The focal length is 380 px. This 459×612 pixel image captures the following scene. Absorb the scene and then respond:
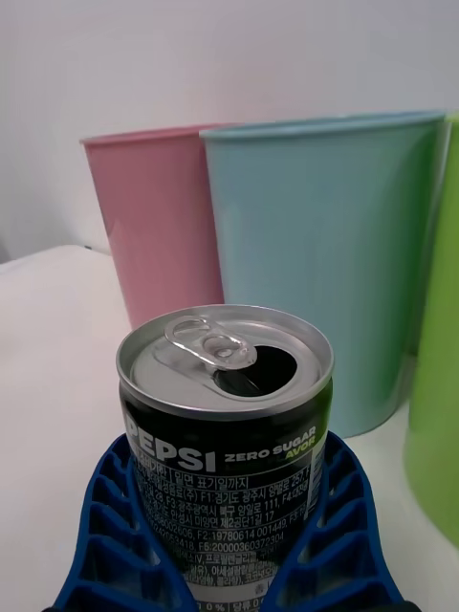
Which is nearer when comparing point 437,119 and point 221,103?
point 437,119

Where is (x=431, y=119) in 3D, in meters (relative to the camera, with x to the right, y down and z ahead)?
(0.106, -0.098, 0.191)

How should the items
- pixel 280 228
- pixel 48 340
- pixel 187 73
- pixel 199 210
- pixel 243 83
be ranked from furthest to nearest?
pixel 48 340, pixel 187 73, pixel 243 83, pixel 199 210, pixel 280 228

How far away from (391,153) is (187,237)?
18.0 centimetres

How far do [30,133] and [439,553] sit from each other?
91.4cm

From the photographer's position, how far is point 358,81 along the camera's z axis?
30.9 cm

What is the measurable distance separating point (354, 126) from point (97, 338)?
38.6 cm

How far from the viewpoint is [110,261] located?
73.0cm

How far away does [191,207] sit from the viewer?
31.3 cm

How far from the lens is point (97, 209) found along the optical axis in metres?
0.70

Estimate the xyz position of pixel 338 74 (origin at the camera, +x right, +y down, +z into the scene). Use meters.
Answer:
(0.097, -0.201, 0.318)

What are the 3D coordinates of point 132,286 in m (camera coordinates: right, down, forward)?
(-0.091, -0.022, 0.369)

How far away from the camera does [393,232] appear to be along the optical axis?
0.21 meters

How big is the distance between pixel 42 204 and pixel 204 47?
626 mm

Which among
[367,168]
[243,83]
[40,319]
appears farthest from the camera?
[40,319]

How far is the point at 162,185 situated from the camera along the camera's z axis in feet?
0.99

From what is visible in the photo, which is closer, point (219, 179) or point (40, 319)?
point (219, 179)

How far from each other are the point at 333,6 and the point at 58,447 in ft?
1.40

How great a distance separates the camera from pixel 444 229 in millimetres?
180

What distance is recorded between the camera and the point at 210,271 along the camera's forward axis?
1.132 ft

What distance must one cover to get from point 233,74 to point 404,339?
0.32m

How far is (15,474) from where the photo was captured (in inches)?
11.43

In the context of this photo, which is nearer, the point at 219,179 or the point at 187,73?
the point at 219,179
